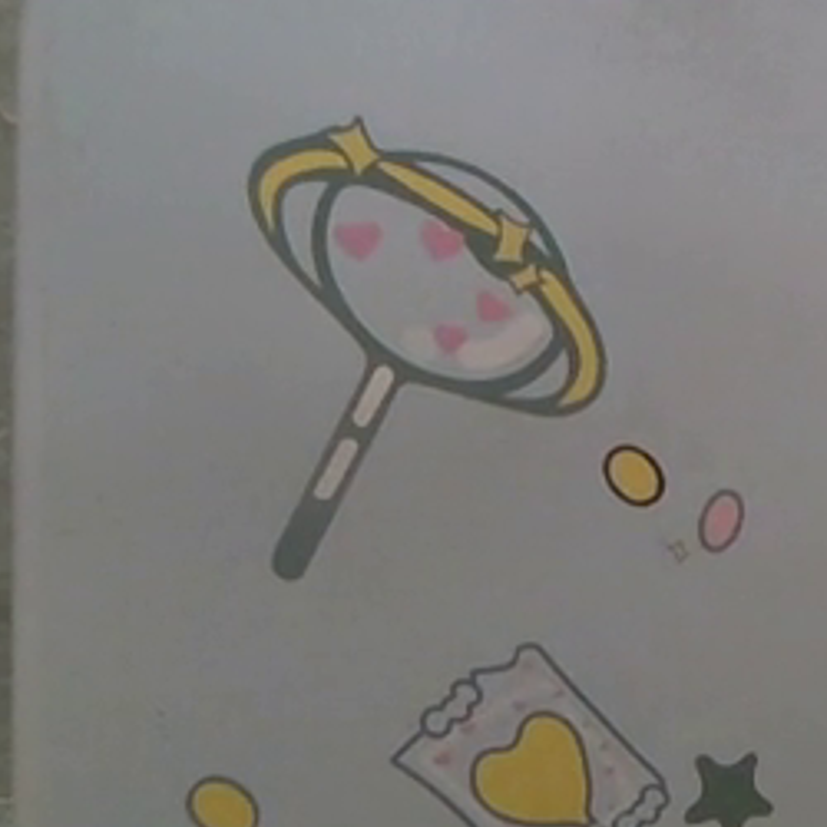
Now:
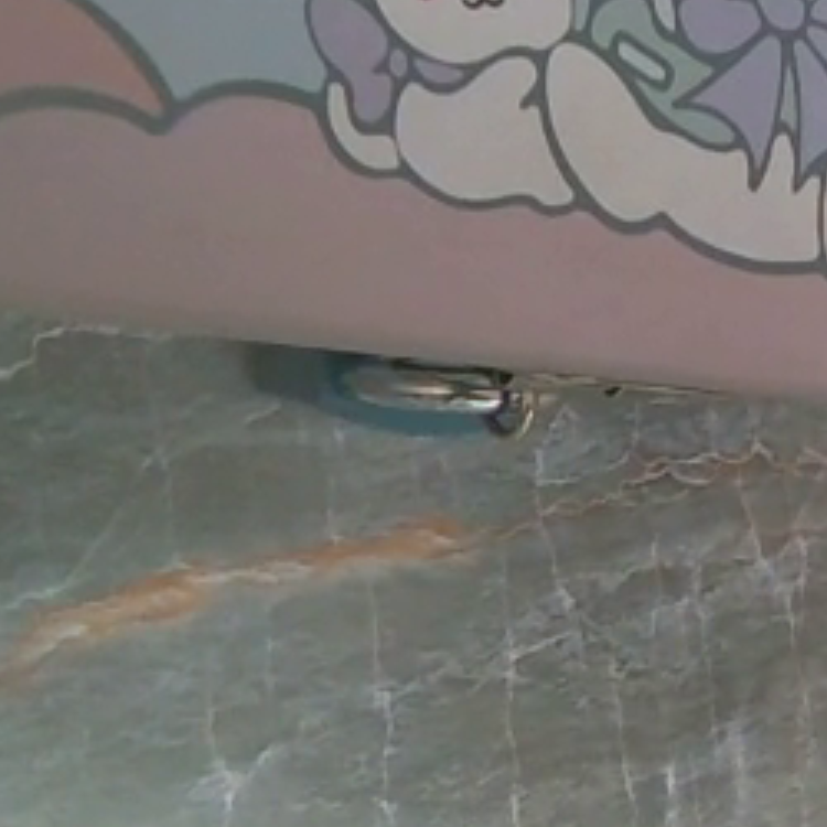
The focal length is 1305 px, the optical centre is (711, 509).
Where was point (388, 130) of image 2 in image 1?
out of view
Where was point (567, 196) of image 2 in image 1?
out of view
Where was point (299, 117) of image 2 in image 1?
out of view
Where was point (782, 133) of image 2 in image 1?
out of view
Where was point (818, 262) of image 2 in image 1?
out of view
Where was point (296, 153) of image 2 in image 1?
out of view
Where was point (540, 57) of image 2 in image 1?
out of view
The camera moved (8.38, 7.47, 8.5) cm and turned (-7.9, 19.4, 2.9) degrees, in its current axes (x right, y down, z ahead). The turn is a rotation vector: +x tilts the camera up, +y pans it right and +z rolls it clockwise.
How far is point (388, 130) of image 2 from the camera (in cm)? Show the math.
Match in image 1: out of view, so can't triangulate
Depth ≈ 7.8 cm
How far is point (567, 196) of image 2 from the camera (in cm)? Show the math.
Match in image 1: out of view, so can't triangulate
Depth ≈ 8.7 cm
